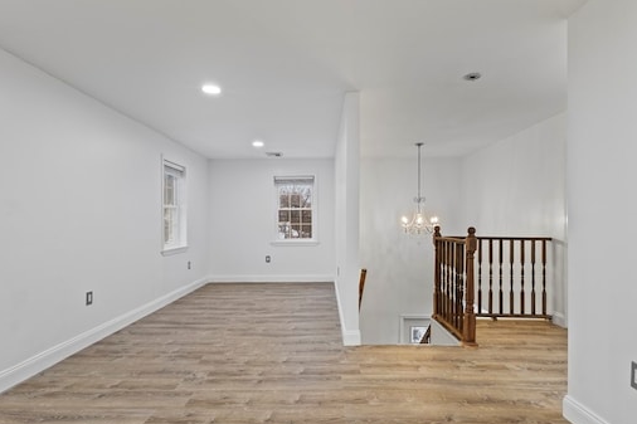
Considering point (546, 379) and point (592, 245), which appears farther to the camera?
point (546, 379)

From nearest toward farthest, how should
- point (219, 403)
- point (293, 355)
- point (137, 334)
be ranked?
point (219, 403), point (293, 355), point (137, 334)

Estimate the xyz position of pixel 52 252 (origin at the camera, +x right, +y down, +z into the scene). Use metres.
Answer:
(-2.09, 0.32, 2.98)

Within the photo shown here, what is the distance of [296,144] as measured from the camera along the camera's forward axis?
5.71 metres

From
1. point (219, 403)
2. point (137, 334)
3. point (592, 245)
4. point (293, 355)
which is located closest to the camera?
point (592, 245)

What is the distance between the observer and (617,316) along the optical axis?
178 centimetres

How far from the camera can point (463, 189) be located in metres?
7.37

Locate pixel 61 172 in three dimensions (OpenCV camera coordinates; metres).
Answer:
(-2.08, -0.31, 3.09)

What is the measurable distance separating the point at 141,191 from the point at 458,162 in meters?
5.75

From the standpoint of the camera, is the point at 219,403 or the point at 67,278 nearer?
the point at 219,403

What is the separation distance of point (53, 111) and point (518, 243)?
5517 millimetres

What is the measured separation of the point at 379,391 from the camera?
2.43 m

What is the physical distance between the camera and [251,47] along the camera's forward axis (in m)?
2.56

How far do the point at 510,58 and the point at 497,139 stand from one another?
3.18 metres

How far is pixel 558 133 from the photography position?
4.35 m

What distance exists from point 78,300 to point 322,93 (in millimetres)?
2818

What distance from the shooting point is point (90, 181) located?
3.47 meters

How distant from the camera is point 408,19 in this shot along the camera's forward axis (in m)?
2.23

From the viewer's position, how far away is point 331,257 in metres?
7.00

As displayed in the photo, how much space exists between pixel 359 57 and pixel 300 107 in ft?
4.20

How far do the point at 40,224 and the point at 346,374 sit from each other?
2544 millimetres

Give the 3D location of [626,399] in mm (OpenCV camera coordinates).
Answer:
(1396, 853, 1715)

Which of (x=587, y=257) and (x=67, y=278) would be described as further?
(x=67, y=278)
